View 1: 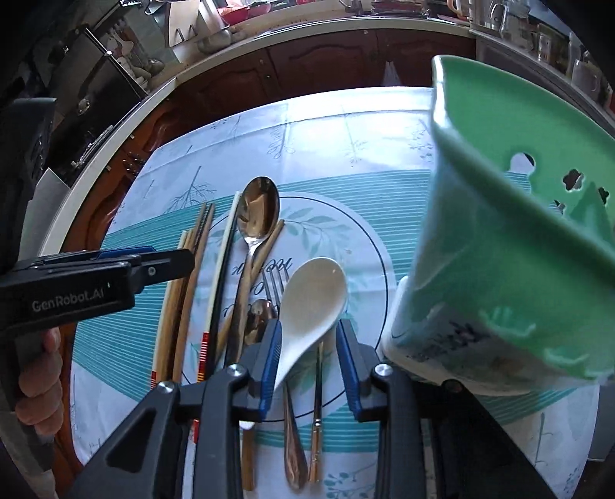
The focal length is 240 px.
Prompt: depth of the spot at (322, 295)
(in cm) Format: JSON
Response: {"result_cm": 14.8}

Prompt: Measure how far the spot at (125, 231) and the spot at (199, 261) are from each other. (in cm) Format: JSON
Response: {"result_cm": 19.6}

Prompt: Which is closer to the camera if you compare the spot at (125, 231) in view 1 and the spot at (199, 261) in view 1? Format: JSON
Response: {"result": "spot at (199, 261) in view 1"}

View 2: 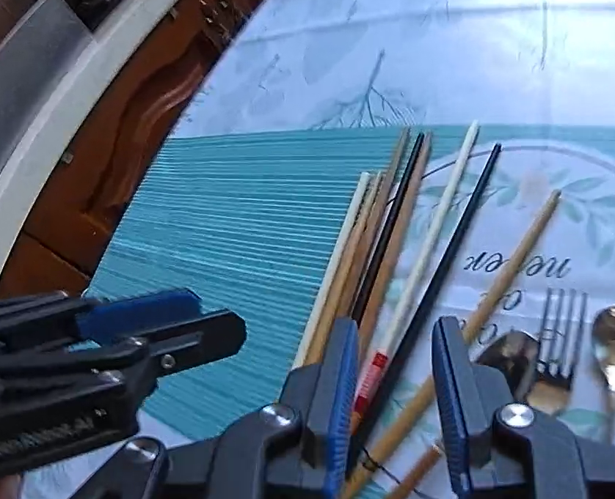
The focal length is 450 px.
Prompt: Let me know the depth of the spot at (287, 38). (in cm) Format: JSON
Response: {"result_cm": 39.5}

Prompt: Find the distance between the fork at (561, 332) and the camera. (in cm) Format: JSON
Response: {"result_cm": 16.5}

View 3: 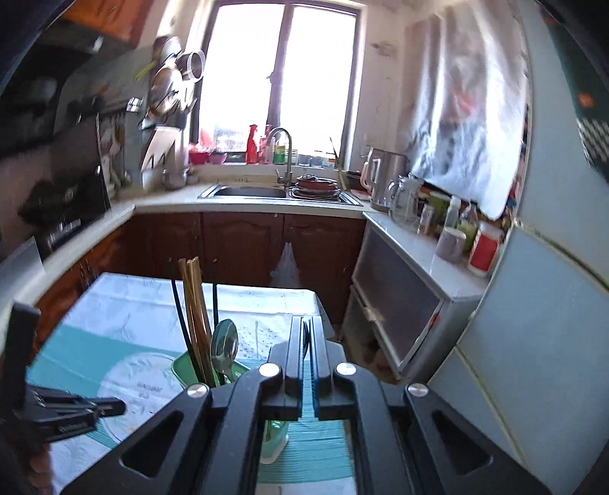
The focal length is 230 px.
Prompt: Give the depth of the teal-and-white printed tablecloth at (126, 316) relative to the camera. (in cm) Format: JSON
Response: {"result_cm": 38.0}

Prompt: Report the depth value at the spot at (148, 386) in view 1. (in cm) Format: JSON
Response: {"result_cm": 15.5}

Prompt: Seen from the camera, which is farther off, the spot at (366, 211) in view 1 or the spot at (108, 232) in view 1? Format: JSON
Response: {"result": "spot at (108, 232) in view 1"}

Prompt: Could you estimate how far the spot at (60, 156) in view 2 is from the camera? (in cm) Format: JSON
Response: {"result_cm": 41.8}

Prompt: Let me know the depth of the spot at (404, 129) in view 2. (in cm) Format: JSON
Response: {"result_cm": 26.6}

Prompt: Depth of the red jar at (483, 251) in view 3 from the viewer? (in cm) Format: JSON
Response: {"result_cm": 49.4}

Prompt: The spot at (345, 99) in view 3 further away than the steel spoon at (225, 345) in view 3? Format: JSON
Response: {"result": true}

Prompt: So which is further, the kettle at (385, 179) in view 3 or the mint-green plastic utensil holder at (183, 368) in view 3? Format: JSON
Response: {"result": "kettle"}

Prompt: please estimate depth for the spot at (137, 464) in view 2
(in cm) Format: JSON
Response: {"result_cm": 7.1}

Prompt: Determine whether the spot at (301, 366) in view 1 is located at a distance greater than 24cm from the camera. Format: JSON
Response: {"result": false}

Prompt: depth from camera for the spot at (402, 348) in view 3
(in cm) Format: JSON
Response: {"result_cm": 61.4}

